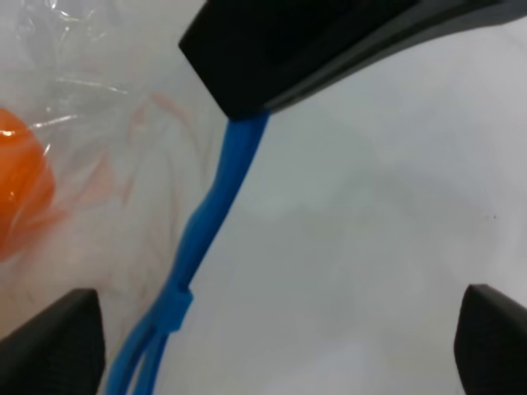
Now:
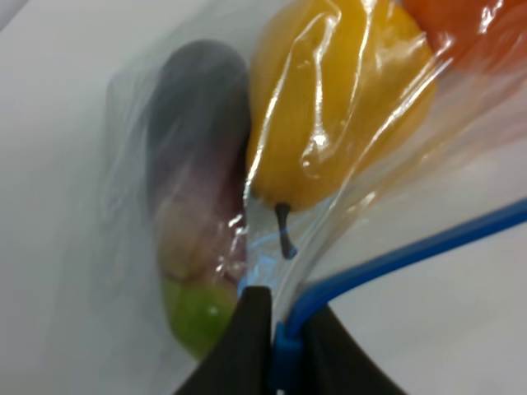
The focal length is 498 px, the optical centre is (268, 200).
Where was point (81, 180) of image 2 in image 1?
out of view
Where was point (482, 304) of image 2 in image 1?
out of view
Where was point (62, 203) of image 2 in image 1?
out of view
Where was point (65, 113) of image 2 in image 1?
out of view
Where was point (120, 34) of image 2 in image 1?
out of view
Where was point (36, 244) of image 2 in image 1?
out of view
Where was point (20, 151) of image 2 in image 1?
out of view
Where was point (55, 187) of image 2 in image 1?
out of view
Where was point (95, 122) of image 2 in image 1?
out of view
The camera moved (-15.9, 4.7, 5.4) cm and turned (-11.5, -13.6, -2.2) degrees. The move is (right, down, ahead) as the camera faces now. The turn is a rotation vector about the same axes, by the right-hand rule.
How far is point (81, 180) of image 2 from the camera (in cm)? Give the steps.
In image 1: out of view, so can't triangulate
Depth: about 25.4 cm
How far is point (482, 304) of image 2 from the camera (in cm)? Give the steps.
In image 1: out of view, so can't triangulate
Depth: about 20.7 cm
